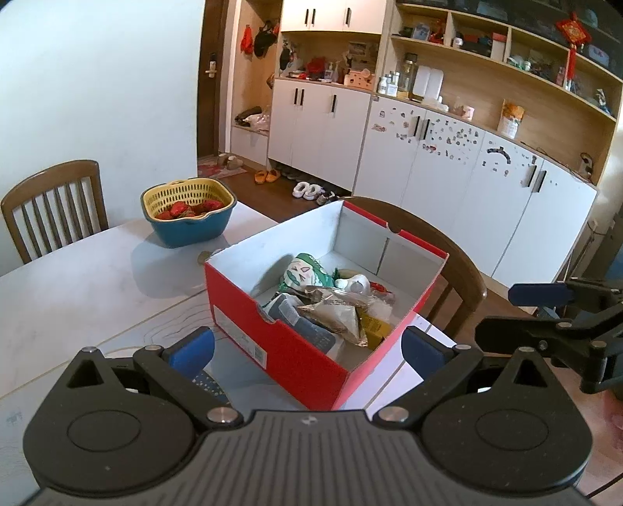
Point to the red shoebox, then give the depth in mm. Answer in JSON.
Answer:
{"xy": [280, 350], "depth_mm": 292}

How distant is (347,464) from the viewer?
4.4 cm

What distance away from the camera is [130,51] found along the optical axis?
30.99 inches

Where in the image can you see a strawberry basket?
(189, 212)

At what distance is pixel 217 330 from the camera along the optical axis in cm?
38.6

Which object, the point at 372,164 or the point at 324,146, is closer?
the point at 372,164

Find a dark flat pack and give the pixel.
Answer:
(307, 331)

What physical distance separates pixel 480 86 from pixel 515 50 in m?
0.427

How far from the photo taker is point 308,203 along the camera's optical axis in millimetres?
2457

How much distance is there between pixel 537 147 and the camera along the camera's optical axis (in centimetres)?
141.7

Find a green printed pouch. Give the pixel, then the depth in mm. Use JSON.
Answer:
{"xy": [306, 270], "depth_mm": 405}

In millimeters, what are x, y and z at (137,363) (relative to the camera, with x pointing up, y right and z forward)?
(-33, -55, 77)

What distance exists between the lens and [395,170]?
6.411 feet

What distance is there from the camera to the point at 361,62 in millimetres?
2007

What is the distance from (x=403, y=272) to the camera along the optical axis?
48.3cm

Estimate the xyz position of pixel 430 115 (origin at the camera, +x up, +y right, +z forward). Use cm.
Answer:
(93.0, 78.8, 160.8)

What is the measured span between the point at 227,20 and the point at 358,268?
3201mm

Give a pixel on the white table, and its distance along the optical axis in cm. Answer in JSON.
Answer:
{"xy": [78, 288], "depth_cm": 39.1}

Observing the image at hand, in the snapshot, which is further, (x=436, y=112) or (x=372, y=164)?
(x=372, y=164)

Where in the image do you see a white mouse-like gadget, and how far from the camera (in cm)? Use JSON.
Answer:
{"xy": [356, 283], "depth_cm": 41.3}

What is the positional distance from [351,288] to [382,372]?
127 mm

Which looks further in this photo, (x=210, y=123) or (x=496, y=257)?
(x=210, y=123)

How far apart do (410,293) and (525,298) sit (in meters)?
0.330
